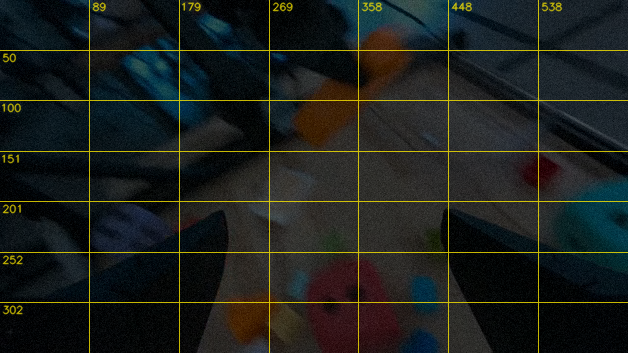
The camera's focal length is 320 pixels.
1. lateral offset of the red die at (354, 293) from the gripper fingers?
3.1 centimeters to the right
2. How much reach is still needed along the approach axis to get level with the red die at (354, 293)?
15.7 centimeters
